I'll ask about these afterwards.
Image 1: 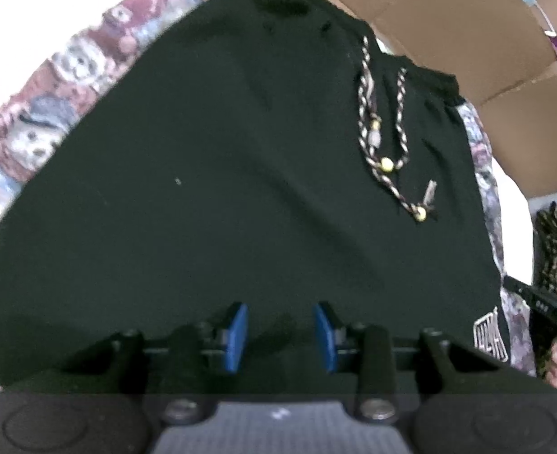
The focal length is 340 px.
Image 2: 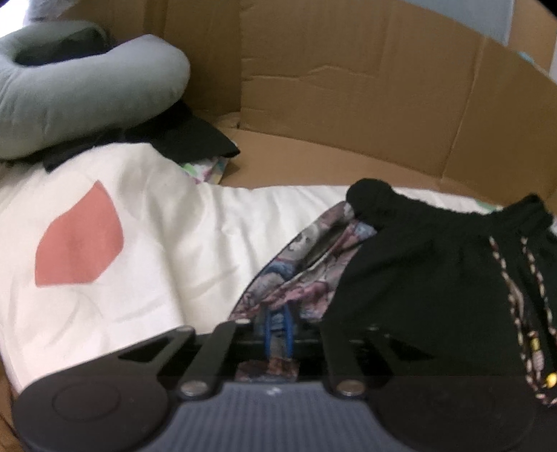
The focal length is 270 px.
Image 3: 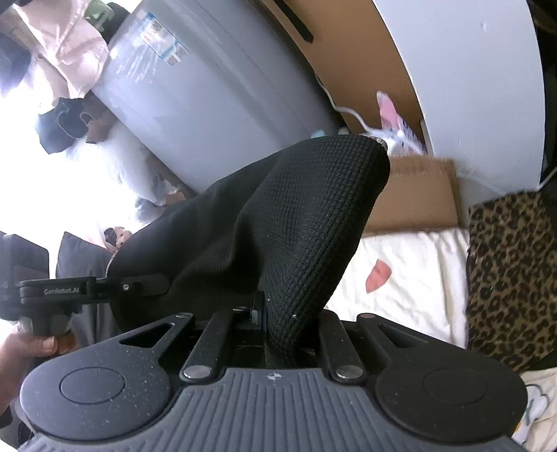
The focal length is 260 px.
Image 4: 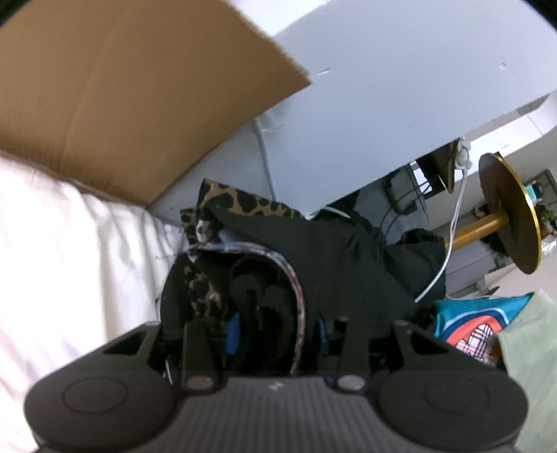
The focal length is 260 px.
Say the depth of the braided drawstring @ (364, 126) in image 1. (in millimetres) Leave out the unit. 265
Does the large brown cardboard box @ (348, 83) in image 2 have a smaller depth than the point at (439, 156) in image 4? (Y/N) Y
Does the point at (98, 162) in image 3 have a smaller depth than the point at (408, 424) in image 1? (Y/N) N
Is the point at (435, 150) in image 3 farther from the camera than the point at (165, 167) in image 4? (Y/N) Y
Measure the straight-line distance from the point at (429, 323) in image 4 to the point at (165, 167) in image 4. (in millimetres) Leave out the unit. 384
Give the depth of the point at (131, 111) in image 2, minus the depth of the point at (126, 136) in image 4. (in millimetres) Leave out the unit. 28
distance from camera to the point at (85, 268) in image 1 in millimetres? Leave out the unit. 134
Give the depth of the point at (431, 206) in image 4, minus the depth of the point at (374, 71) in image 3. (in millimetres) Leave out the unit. 1263
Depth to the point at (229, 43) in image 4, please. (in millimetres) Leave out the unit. 112
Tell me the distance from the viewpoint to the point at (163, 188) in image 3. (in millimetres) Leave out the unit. 835
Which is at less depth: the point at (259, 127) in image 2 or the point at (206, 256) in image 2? point at (206, 256) in image 2
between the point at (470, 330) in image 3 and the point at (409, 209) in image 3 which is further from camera point at (409, 209) in image 3
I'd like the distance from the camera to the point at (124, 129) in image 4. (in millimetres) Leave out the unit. 162
